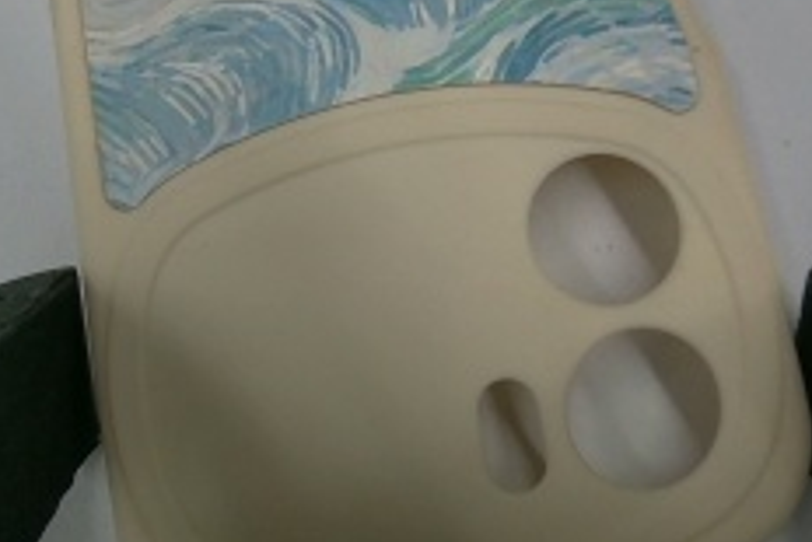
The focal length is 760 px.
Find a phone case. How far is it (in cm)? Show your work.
Pixel: (414, 358)
Opposite edges: (83, 251), (742, 163)
Size in the image = sqrt((742 - 83)^2 + (251 - 163)^2) = 665 px
Physical size: about 8.0 cm
Distance = focal length * physical size / size in the image = 760 * 8.0 / 665 = 9.1 cm
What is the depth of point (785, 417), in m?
0.081
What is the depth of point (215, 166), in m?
0.094
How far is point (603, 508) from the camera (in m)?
0.089
